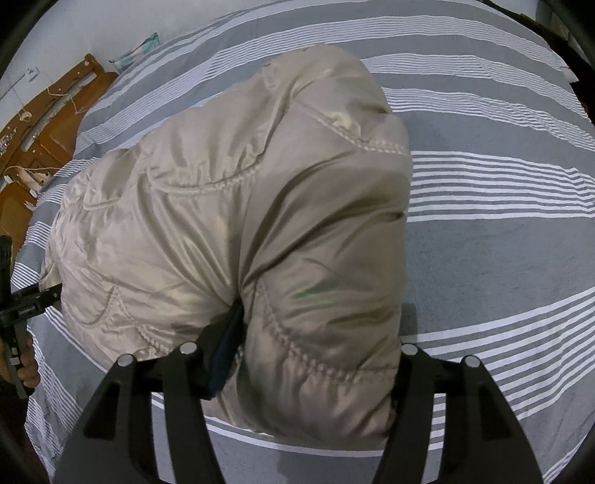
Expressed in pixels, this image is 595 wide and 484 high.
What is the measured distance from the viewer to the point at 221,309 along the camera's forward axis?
0.113 meters

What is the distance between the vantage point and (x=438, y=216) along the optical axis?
182mm

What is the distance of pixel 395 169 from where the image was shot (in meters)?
0.090

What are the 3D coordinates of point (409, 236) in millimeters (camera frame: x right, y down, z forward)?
(96, -9, 182)

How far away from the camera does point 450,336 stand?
0.438 feet

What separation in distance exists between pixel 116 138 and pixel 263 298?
0.978m

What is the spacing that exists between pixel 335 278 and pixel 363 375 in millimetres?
40

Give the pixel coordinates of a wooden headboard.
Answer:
(40, 123)

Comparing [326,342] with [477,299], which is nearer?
[326,342]

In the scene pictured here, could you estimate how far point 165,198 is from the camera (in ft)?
0.428

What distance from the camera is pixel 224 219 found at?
0.385 ft

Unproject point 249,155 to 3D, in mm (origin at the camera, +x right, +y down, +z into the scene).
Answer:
(-26, -50, 118)

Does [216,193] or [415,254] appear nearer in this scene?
[216,193]

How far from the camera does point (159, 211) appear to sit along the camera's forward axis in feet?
0.423

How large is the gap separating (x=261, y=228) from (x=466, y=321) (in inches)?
6.34

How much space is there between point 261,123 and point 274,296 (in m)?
0.095

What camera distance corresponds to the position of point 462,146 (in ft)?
0.715

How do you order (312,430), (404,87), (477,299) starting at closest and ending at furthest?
(312,430) → (477,299) → (404,87)
